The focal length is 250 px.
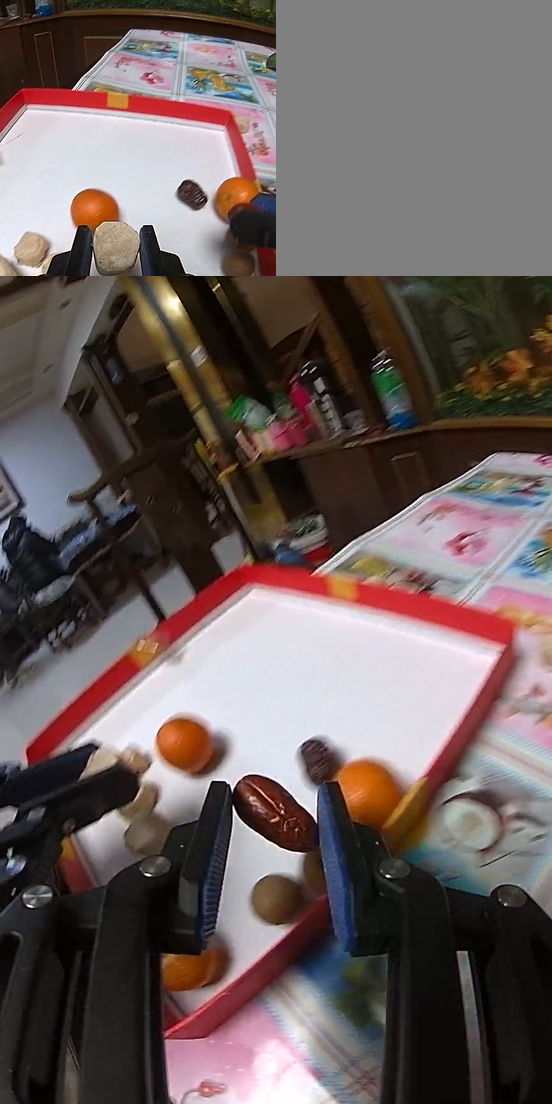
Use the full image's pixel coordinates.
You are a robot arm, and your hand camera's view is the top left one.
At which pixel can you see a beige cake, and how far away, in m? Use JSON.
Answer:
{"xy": [116, 253], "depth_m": 0.106}

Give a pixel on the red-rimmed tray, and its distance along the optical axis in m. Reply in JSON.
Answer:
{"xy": [236, 135], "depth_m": 0.258}

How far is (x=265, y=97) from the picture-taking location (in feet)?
1.31

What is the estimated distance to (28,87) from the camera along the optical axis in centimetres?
141.8

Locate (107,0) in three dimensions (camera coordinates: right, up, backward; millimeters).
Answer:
(-152, 775, -1272)

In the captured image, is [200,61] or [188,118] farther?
[200,61]

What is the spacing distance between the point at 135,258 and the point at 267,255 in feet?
0.34

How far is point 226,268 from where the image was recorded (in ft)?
0.49

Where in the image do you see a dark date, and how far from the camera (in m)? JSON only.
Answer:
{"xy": [193, 195], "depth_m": 0.193}

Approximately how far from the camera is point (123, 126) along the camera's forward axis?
28.7 cm

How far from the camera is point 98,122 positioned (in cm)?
29.1

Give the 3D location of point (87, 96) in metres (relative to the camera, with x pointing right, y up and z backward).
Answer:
(-0.059, 0.050, -0.296)

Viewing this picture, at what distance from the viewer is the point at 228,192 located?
0.596 feet

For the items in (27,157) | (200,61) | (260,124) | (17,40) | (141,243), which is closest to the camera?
(141,243)

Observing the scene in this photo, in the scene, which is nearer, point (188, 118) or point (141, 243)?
point (141, 243)

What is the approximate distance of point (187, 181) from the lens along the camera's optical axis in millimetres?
200

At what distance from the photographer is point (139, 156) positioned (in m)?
0.25

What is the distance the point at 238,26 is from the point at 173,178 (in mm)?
1239

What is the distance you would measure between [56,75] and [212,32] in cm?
93.6

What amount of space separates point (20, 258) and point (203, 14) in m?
1.40
